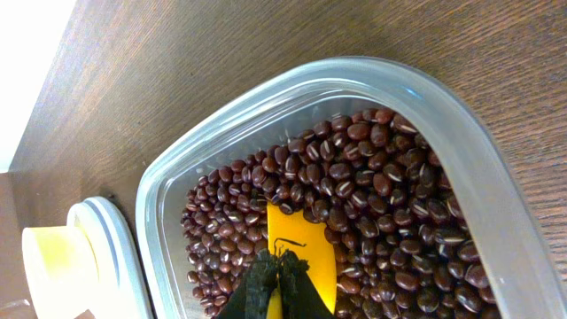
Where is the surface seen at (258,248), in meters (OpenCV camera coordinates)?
(-0.010, 0.041, 0.131)

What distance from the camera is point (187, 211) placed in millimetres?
159

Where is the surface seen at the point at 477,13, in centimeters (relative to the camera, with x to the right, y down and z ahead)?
(7.6, -5.6, 11.1)

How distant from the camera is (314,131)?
0.111 meters

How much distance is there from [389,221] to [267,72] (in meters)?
0.123

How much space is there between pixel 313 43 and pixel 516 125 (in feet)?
0.333

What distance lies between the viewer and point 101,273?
0.320 meters

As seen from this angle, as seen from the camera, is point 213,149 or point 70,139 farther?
point 70,139

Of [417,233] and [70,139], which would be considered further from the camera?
[70,139]

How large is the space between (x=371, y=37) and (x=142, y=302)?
1.132 feet

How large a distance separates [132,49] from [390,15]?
0.266 metres

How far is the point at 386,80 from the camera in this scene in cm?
6.2

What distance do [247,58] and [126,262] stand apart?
268 mm

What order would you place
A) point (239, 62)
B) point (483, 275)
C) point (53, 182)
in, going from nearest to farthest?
point (483, 275) < point (239, 62) < point (53, 182)

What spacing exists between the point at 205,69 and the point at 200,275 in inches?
5.86

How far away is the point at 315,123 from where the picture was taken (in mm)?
109

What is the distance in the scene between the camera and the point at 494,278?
0.054 m

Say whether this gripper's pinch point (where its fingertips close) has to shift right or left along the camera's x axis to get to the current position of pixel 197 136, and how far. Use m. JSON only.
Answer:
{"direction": "left", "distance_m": 0.032}

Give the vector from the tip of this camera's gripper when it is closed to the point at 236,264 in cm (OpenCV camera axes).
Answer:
(-2.1, 1.7, 4.5)

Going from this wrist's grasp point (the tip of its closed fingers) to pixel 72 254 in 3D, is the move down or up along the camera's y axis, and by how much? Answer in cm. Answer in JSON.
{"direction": "down", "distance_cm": 6.8}

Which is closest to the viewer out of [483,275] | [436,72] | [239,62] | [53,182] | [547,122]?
[483,275]

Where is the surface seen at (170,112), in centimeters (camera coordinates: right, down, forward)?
(-10.0, -4.3, 26.0)

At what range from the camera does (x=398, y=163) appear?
3.67 inches

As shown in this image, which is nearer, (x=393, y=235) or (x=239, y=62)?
(x=393, y=235)

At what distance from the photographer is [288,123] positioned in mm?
104

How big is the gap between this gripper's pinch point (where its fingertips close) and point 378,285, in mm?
37

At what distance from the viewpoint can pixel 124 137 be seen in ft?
1.082
